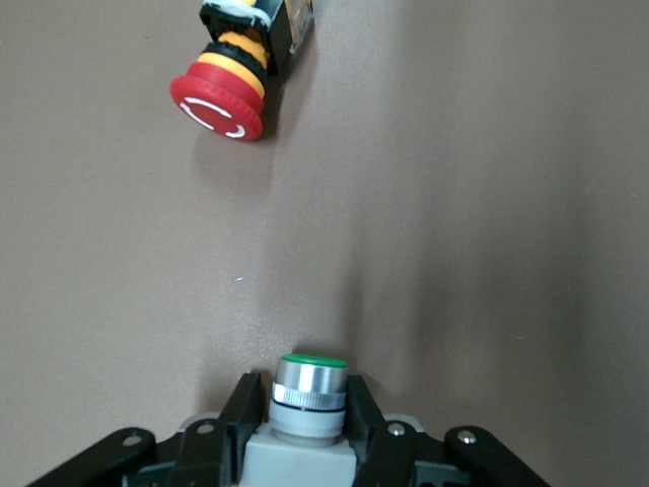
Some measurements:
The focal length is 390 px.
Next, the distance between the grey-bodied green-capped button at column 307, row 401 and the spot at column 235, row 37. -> The segment joining the grey-bodied green-capped button at column 307, row 401 and the spot at column 235, row 37 has a length of 13.6 cm.
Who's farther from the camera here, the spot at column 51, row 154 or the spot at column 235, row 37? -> In this photo, of the spot at column 51, row 154 and the spot at column 235, row 37, the more distant one is the spot at column 51, row 154.
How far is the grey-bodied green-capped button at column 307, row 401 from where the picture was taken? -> The grey-bodied green-capped button at column 307, row 401 lies at roughly 13.0 cm from the camera.
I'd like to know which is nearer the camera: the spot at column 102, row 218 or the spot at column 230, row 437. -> Of the spot at column 102, row 218 and the spot at column 230, row 437, the lower depth value goes to the spot at column 230, row 437.
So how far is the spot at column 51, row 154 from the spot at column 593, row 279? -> distance from the spot at column 51, row 154 to the spot at column 593, row 279 is roughly 24.6 cm
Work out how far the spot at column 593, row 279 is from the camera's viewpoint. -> Along the camera's viewing axis, the spot at column 593, row 279 is 15.8 cm out.
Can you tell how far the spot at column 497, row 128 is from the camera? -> The camera's distance to the spot at column 497, row 128 comes out to 17.1 cm.
